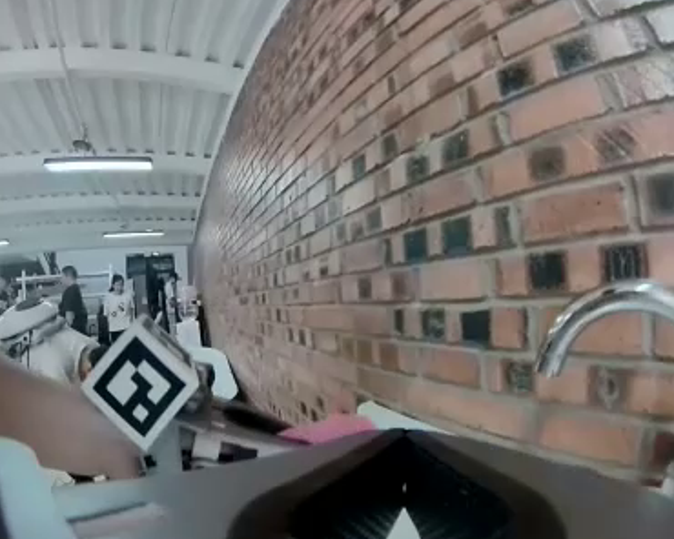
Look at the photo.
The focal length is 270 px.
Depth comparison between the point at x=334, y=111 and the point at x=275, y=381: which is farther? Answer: The point at x=275, y=381
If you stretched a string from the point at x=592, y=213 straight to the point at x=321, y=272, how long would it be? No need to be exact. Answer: Approx. 0.57m
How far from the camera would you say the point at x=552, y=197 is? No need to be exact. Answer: Approx. 0.23m
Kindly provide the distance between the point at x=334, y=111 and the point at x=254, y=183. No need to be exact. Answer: Approx. 0.72m
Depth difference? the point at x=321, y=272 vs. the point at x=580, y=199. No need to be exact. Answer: Approx. 0.48m
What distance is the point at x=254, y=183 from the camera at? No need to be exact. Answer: Approx. 1.25m
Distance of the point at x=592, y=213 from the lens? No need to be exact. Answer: Approx. 0.19m
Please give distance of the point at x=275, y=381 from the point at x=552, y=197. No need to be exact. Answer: Approx. 1.13m
